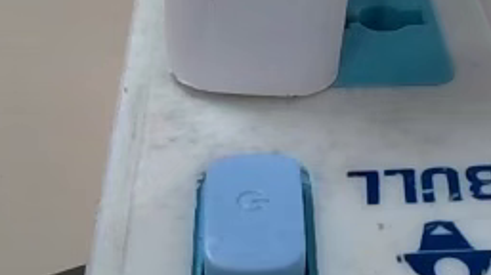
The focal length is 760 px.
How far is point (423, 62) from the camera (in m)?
0.100
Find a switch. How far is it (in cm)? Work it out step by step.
Location: (253, 201)
Edges: (199, 227), (304, 227)
Span in pixels = 304 − 199 = 105 px
Actual span ≈ 1.1 cm
Depth = focal length × actual span ÷ span in pixels = 760 × 1.1 ÷ 105 = 8.0 cm
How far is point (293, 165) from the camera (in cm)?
8.4
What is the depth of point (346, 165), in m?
0.088
